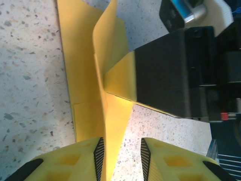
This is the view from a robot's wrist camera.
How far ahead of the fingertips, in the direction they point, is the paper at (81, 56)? approx. 2.5 in
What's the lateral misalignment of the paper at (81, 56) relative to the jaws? 1.5 in to the left
